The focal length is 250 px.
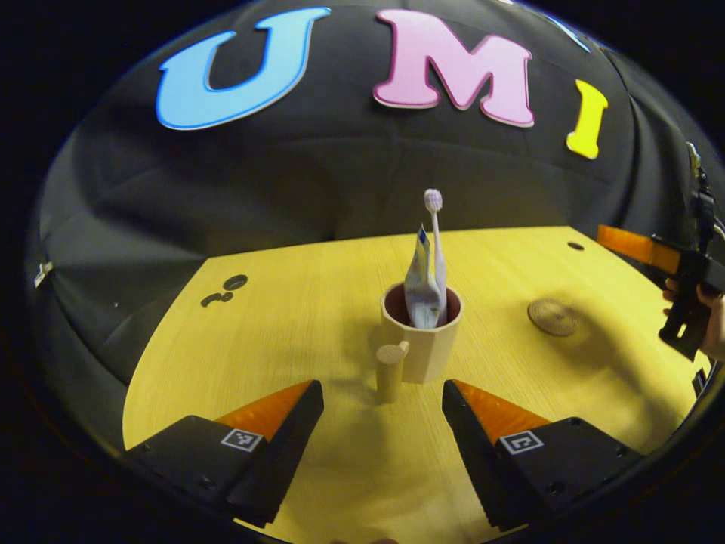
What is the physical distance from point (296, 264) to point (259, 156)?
24.5 centimetres

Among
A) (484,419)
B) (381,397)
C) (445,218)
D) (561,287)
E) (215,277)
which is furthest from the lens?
(445,218)

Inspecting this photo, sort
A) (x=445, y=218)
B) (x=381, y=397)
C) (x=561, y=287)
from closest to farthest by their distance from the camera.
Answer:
(x=381, y=397), (x=561, y=287), (x=445, y=218)

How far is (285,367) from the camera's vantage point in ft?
0.839

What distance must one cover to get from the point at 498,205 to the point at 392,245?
0.924 feet

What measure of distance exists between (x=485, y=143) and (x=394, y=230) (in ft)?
0.960

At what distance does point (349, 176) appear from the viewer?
413 millimetres

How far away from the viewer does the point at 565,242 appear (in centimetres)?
48.5

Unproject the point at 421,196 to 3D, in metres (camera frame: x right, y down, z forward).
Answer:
(0.117, -0.175, 0.456)

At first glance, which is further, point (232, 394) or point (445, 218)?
point (445, 218)

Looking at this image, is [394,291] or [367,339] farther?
[367,339]

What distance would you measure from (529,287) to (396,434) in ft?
1.129

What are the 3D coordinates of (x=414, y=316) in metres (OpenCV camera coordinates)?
(0.049, 0.048, 0.218)

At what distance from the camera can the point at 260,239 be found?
1.621 ft

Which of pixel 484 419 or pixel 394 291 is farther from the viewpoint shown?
pixel 394 291

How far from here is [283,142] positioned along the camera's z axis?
347 mm

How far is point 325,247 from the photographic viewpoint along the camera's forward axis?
0.511 meters

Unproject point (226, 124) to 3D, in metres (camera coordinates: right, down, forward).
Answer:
(-0.244, -0.289, 0.294)

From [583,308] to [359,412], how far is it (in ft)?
1.314

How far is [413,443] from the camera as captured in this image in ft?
0.543

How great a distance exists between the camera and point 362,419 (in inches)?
7.68

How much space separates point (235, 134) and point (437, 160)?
0.379 meters

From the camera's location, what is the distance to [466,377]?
22.7 cm
